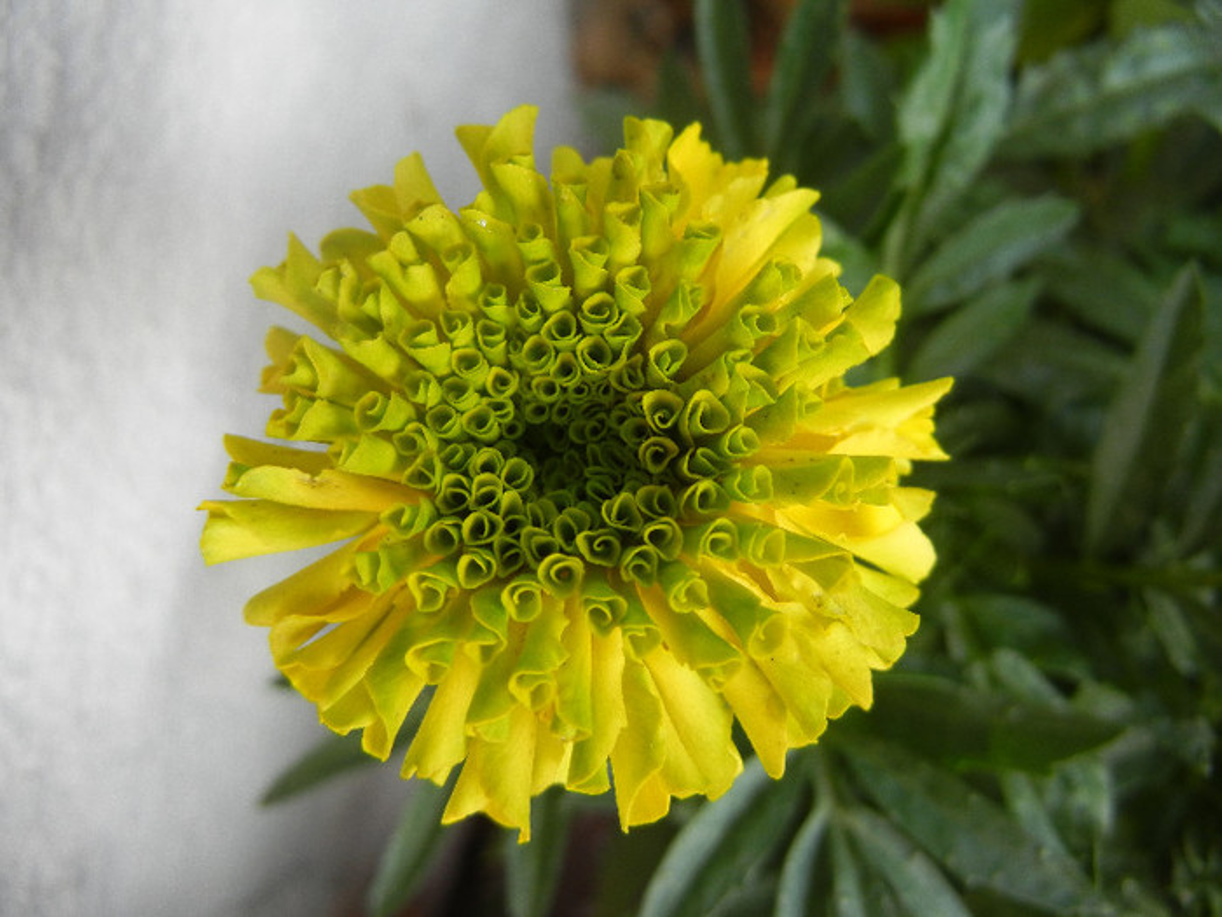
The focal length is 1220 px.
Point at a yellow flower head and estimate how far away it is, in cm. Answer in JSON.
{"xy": [585, 474], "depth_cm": 9.8}
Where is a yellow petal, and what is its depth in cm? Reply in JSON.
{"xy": [273, 528], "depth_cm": 9.3}
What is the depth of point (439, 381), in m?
0.095
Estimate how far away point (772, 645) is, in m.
0.089
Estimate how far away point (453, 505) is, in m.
0.095
